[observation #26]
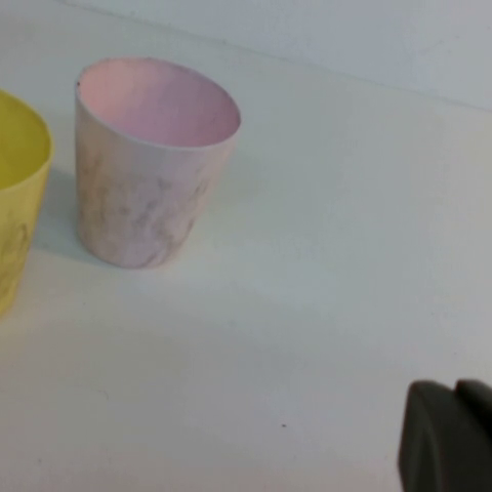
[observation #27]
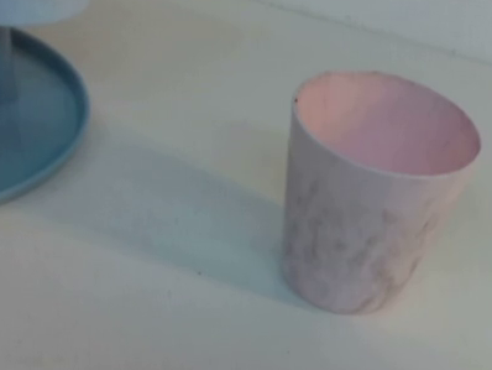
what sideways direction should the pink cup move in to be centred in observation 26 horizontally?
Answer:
right
